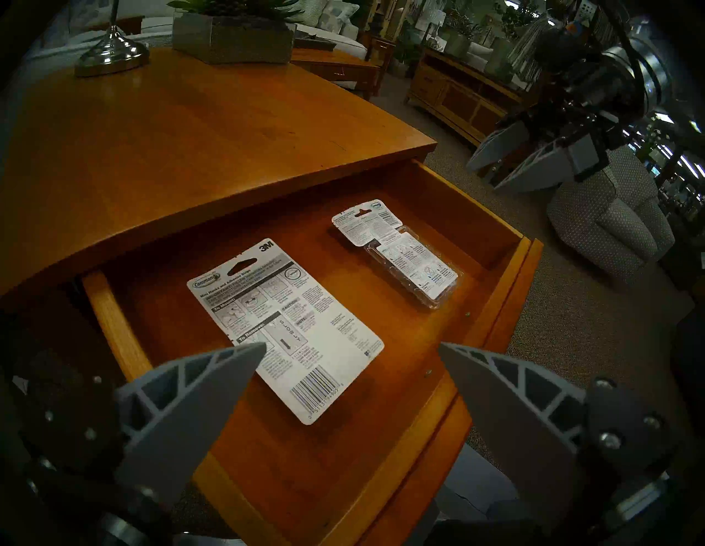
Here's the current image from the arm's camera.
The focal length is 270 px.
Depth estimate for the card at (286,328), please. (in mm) approx. 231 millimeters
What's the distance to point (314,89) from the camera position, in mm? approx. 448 millimeters
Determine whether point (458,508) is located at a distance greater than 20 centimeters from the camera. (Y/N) Y
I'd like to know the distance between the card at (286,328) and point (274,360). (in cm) approx. 3.0 centimeters
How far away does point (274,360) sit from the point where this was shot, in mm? approx. 210 millimeters
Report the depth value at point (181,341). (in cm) approx. 21.4 centimeters
